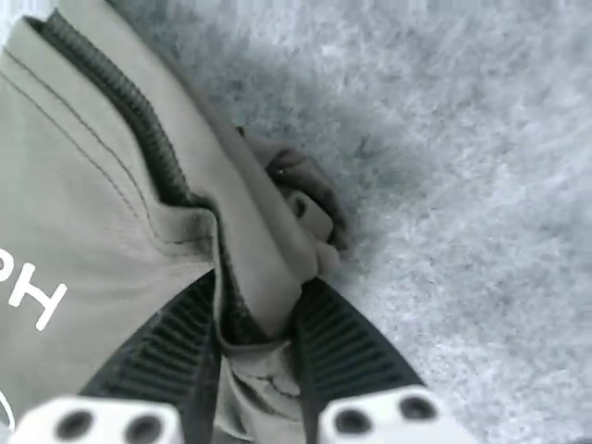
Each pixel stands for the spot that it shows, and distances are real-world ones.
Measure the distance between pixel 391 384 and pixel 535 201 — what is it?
0.07 meters

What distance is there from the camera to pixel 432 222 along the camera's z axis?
13.2cm

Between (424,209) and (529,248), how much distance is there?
33mm

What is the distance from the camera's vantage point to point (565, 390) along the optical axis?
0.14 m

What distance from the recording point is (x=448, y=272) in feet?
0.45

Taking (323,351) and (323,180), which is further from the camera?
(323,180)

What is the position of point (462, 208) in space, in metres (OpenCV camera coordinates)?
(0.052, -0.002, 0.128)

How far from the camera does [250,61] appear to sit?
0.422ft

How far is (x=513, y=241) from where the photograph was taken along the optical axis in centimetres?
12.8

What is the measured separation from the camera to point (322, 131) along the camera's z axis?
131 millimetres

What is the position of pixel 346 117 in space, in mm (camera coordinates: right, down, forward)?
(17, -30, 127)

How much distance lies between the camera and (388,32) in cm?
11.7

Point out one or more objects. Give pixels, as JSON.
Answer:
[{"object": "dark shirt", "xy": [112, 204]}]

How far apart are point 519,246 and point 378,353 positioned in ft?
0.21

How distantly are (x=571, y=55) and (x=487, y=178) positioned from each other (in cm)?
3.8

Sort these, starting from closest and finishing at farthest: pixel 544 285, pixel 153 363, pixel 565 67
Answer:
pixel 153 363 < pixel 565 67 < pixel 544 285

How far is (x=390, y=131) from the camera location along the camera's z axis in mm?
126
